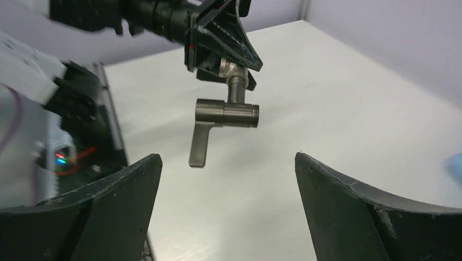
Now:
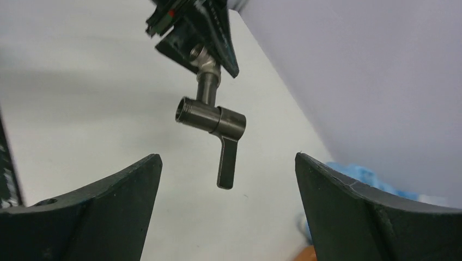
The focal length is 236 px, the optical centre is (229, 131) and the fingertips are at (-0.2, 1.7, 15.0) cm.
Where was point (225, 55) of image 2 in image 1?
[242, 56]
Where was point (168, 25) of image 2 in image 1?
[194, 56]
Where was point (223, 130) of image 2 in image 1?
[230, 120]
